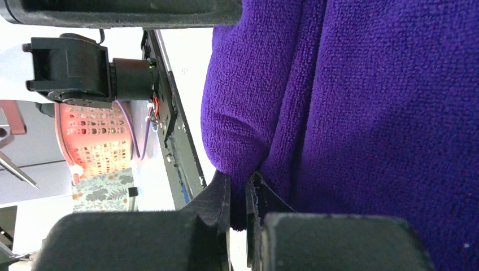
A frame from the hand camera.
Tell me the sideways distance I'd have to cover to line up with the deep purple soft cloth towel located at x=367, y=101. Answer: That's 4.5 centimetres right.
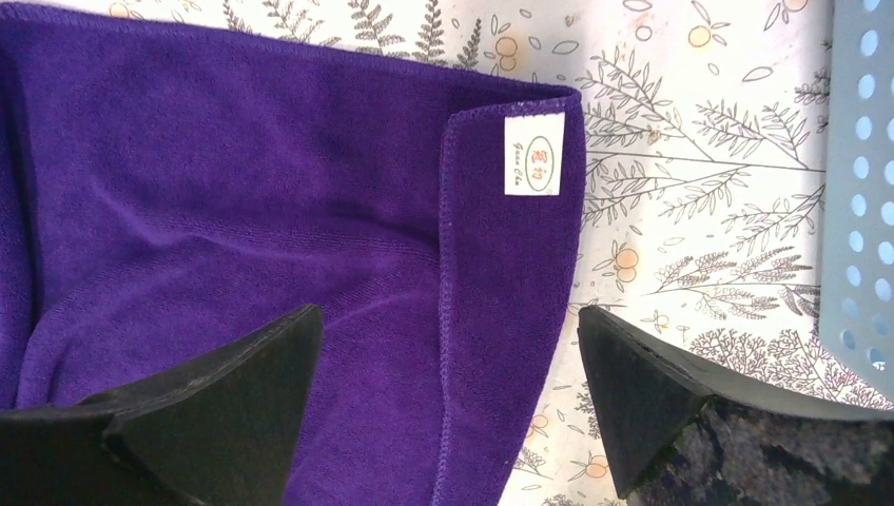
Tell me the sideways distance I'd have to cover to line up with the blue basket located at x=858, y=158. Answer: That's 15.6 centimetres right.
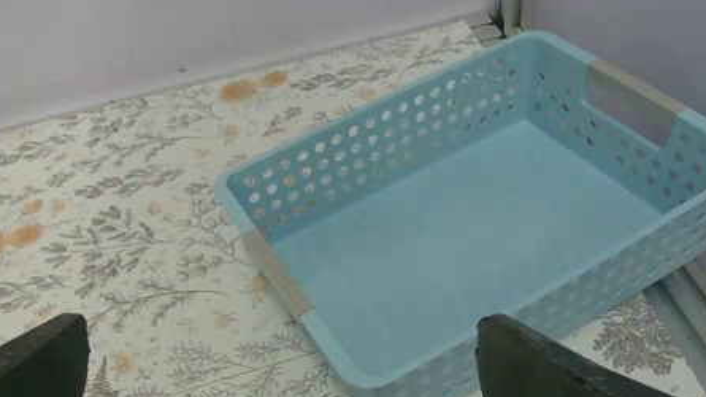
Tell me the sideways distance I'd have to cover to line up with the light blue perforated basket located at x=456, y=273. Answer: That's 12.4 centimetres right.
